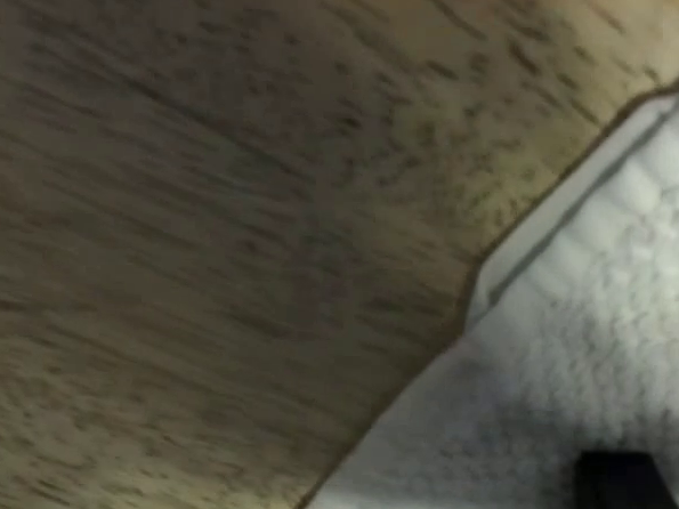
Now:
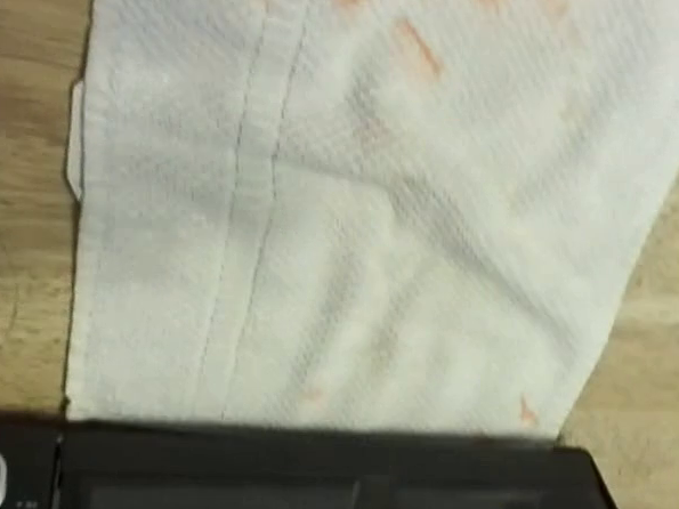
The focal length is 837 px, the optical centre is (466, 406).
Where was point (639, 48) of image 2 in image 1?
out of view
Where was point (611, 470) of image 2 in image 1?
out of view
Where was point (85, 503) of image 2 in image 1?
out of view
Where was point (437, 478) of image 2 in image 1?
out of view
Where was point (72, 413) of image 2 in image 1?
out of view
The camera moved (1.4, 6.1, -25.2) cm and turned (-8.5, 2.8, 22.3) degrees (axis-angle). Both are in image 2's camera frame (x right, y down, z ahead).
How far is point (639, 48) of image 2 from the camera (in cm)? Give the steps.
Match in image 1: out of view, so can't triangulate
Depth ≈ 38.6 cm
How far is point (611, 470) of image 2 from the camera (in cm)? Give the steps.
Match in image 1: out of view, so can't triangulate
Depth ≈ 55.5 cm
